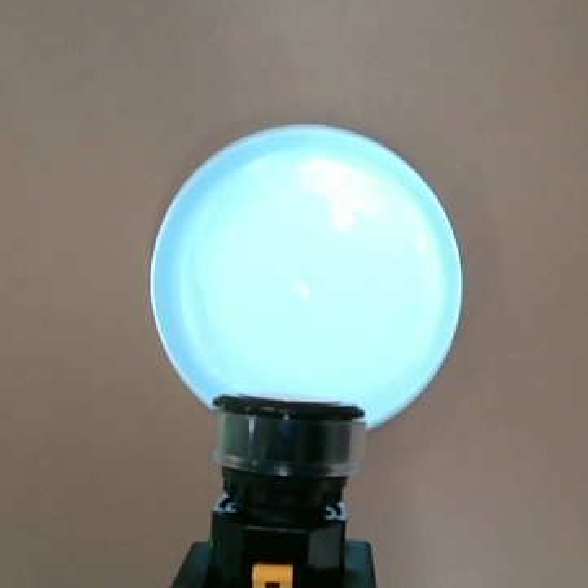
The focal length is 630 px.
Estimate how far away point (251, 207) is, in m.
0.383
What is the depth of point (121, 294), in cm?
39.4
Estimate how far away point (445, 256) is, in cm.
38.0
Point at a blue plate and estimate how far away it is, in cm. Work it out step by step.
Location: (307, 274)
Endpoints: (155, 251), (459, 291)
Size in pixels = √((459 - 155)² + (291 - 251)²) = 307 px
Physical size ≈ 18.3 cm
Distance from the camera = focal length · physical size / size in pixels = 630 · 18.3 / 307 = 37.6 cm
